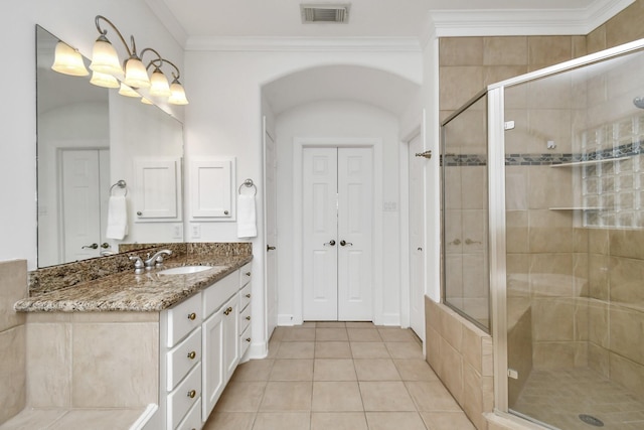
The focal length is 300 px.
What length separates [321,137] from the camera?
3.31 m

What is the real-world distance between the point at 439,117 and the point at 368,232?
145 centimetres

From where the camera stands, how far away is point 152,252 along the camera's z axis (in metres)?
2.10

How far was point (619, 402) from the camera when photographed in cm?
155

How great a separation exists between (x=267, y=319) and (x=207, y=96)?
79.1 inches

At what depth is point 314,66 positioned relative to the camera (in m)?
2.61

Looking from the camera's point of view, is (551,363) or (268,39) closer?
(551,363)

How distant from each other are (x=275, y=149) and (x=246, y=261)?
144cm

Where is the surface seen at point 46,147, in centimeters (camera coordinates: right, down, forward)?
(-117, -29, 129)

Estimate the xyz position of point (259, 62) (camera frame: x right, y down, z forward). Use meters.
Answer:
(-0.54, -1.31, 2.59)

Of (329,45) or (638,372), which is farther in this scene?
(329,45)

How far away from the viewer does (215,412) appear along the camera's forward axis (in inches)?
72.3

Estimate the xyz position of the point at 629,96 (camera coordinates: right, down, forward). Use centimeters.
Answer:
(156, -60, 153)

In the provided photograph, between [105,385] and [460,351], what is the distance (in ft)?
6.11

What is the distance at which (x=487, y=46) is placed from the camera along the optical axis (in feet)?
7.63

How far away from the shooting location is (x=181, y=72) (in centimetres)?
256

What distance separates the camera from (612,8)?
214cm

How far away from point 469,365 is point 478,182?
3.61ft

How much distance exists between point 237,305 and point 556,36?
10.4 ft

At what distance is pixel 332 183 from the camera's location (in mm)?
3379
